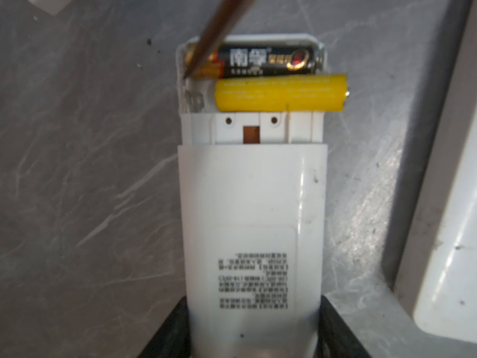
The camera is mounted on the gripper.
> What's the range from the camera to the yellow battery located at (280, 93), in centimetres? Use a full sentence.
Relative to the camera, the yellow battery located at (280, 93) sits at a depth of 6.9 cm.
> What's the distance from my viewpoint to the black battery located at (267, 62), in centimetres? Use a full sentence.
Seen from the camera, the black battery located at (267, 62) lies at a depth of 7.1 cm.
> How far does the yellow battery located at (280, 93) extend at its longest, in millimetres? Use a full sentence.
The real-world length of the yellow battery located at (280, 93) comes to approximately 43 mm.
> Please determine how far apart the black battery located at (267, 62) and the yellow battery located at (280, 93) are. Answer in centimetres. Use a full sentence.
distance from the black battery located at (267, 62) to the yellow battery located at (280, 93) is roughly 1.1 cm
